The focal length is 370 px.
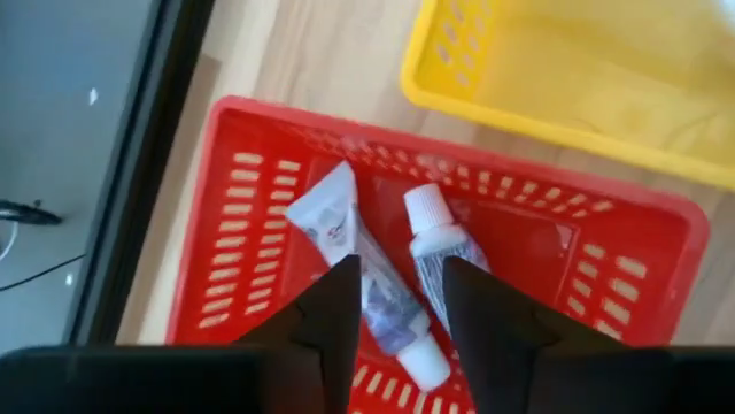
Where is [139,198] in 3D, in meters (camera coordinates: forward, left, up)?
(0.205, 0.128, 0.007)

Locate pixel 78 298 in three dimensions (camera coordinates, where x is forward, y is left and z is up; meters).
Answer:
(0.212, 0.169, -0.051)

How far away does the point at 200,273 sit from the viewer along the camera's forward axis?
14.3 centimetres

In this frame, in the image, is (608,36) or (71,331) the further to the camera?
(71,331)

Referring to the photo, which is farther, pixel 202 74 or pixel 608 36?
pixel 202 74

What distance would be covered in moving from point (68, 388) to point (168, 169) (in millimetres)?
198

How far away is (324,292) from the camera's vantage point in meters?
0.081

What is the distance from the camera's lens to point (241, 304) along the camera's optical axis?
16.9 cm

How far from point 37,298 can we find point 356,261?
1.865m

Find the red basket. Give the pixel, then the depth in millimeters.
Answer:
(643, 230), 107 millimeters

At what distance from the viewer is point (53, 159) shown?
1.388 meters

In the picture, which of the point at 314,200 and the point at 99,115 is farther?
the point at 99,115

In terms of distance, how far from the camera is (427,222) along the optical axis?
0.489 ft

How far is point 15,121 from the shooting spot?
143.4cm

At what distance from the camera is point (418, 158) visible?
0.120 meters

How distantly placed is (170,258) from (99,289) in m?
0.043

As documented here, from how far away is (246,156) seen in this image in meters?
0.147

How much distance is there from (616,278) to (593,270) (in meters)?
0.015
